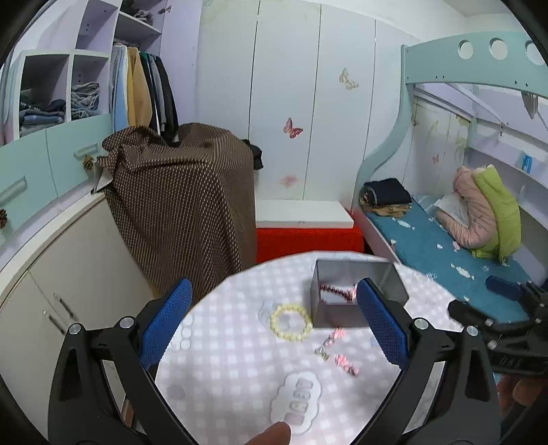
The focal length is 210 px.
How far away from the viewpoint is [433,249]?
0.91 meters

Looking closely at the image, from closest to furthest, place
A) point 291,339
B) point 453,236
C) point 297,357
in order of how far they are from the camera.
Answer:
point 297,357 < point 291,339 < point 453,236

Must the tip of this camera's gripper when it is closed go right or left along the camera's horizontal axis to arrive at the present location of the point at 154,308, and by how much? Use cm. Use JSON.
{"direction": "left", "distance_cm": 5.2}

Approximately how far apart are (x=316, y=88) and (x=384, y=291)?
1222 millimetres

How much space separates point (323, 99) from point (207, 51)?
2.635 ft

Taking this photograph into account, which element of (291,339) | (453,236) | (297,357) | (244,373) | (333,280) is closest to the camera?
(244,373)

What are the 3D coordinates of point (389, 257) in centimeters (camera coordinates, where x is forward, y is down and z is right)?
(96.6, 19.4, 59.8)

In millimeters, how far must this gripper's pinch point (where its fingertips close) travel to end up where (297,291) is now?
247

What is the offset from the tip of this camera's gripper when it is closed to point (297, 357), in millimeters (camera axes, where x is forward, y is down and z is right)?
(114, 154, 31)

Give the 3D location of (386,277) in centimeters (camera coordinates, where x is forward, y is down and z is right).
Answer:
(33.5, 10.4, 20.4)

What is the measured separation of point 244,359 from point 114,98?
1.00 metres

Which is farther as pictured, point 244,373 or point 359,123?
point 359,123

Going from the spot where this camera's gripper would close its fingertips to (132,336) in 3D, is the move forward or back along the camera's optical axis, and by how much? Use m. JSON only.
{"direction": "back", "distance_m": 0.073}

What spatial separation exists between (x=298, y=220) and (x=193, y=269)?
0.67 m

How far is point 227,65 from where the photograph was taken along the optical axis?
3.293 ft

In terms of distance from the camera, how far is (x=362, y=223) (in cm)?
131.5

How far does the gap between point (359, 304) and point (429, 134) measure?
5.727 feet

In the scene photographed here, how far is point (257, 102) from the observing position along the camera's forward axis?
1142 millimetres

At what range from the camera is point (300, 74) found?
3.464 feet

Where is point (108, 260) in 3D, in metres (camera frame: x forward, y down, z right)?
(0.595, 0.151, -0.621)

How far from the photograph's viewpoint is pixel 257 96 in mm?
1122

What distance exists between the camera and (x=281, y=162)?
134.2 cm

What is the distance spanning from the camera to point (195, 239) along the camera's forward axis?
0.70m

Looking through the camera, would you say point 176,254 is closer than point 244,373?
No

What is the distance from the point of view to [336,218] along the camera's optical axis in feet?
4.06

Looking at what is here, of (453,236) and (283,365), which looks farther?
(453,236)

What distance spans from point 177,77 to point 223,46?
343 millimetres
